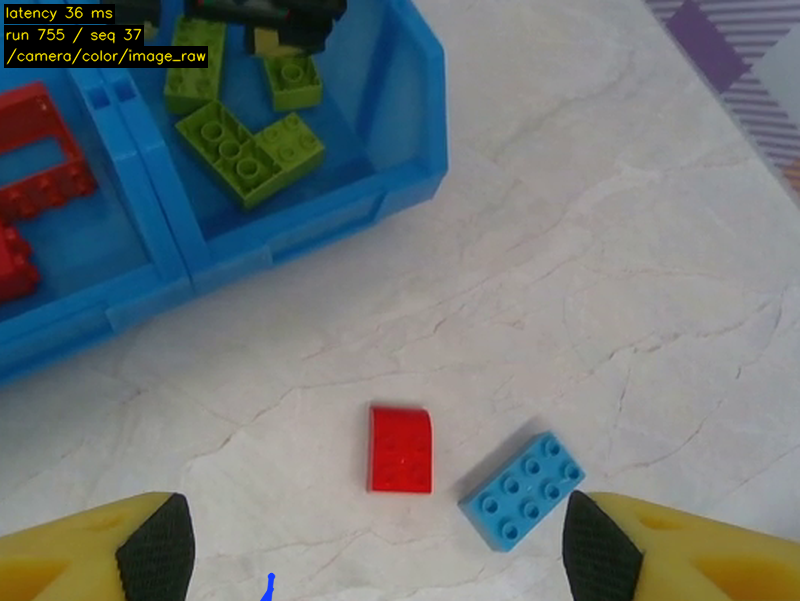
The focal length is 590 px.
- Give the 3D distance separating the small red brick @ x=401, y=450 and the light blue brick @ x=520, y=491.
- 0.066 meters
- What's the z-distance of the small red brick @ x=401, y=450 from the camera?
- 0.310 meters
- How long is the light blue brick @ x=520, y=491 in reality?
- 0.066 meters
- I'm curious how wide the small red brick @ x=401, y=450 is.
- 0.034 meters
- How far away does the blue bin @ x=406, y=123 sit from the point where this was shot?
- 0.323 meters
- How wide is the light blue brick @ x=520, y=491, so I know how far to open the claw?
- 0.033 meters
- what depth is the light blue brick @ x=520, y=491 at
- 0.308 meters
